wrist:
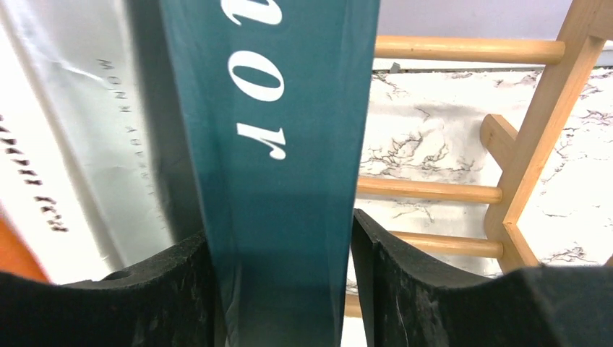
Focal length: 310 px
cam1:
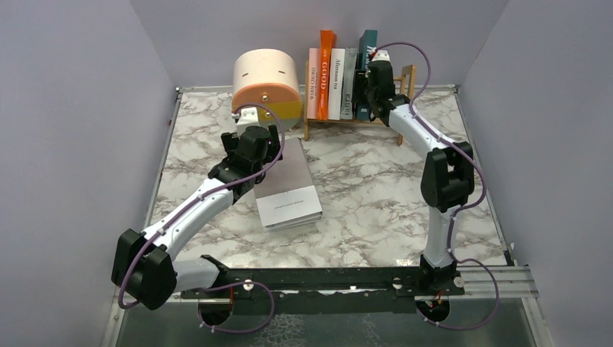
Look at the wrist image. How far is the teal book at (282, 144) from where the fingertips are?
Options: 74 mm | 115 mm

74 mm

